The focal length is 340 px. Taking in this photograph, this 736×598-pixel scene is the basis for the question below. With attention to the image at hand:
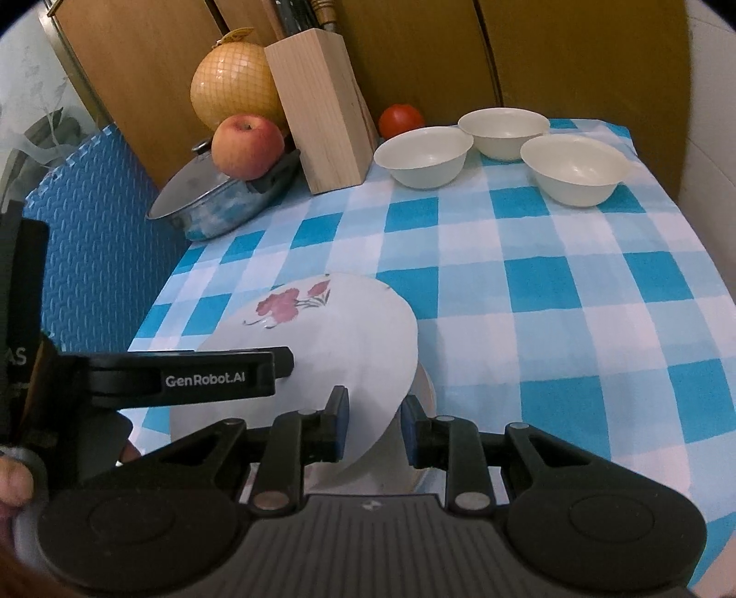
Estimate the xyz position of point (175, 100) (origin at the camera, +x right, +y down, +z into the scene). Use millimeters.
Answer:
(-382, -433, 492)

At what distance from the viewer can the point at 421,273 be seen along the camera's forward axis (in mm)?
291

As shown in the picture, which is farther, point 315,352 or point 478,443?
point 315,352

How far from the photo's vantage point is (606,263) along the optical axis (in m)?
0.233

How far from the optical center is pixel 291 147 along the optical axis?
403 mm

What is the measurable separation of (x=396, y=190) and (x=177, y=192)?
0.367m

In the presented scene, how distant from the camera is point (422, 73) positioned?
0.418 m

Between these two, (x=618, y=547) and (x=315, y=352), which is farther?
(x=315, y=352)

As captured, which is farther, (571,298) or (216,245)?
(216,245)

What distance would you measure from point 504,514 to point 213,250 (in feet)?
1.582

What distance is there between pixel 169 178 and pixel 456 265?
718mm

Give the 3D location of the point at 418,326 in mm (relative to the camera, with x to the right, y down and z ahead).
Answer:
(36, 4, 256)

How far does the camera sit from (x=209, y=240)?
18.49 inches

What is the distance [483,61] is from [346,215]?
12.91 inches

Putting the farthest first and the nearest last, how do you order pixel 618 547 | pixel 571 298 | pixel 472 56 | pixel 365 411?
1. pixel 472 56
2. pixel 571 298
3. pixel 365 411
4. pixel 618 547

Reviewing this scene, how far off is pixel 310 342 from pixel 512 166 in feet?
1.063

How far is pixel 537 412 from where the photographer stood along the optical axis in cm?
18.7

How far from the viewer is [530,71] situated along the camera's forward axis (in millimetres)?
369

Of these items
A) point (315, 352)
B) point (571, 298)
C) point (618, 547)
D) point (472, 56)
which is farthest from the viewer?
point (472, 56)

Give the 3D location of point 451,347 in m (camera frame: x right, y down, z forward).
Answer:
(0.057, 0.019, 0.236)

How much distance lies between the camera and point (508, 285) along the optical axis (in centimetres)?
25.3

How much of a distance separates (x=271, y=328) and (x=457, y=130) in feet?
1.061

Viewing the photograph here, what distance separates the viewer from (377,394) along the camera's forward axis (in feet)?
0.510
